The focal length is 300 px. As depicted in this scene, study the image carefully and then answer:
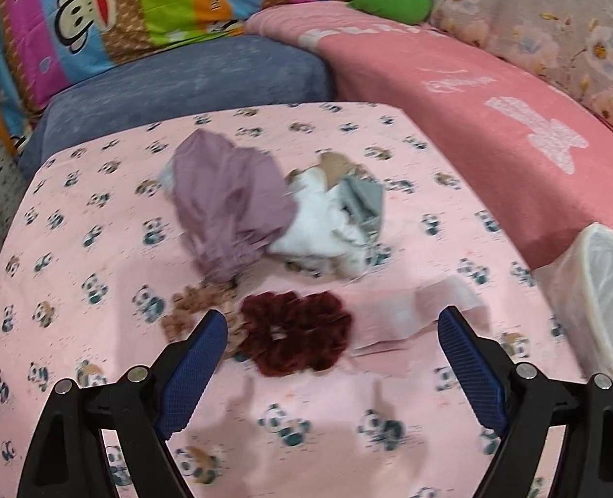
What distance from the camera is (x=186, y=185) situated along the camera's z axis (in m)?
0.248

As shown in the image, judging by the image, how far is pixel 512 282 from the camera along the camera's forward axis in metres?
0.264

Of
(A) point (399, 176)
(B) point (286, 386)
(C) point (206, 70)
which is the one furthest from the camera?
(C) point (206, 70)

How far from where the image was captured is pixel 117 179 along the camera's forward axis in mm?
337

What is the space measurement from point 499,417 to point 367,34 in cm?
86.9

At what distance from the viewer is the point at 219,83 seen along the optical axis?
0.553 meters

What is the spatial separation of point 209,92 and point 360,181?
43.2 cm

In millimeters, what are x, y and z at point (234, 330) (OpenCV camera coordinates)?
(-53, 60, 210)

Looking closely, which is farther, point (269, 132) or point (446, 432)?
point (269, 132)

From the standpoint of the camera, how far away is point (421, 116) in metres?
0.489

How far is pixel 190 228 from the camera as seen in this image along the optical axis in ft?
0.857

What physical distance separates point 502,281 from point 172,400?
31.0 centimetres

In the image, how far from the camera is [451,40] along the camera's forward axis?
77.0 centimetres

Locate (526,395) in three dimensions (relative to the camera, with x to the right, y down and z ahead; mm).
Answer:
(58, 42, 58)

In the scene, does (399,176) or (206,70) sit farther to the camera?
(206,70)

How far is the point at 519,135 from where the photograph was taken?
1.242 feet

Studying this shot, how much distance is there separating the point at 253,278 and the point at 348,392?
0.125 metres

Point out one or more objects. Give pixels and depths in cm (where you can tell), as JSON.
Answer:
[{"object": "blue cushion", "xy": [190, 81], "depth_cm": 54.8}, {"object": "dark red scrunchie", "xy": [297, 334], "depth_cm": 20.3}, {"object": "brown scrunchie", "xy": [190, 305], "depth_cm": 23.1}, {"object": "purple cloth", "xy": [229, 207], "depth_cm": 22.5}, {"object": "clear wrapper", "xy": [414, 315]}, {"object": "pink panda-print table", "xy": [98, 251], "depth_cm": 26.7}]
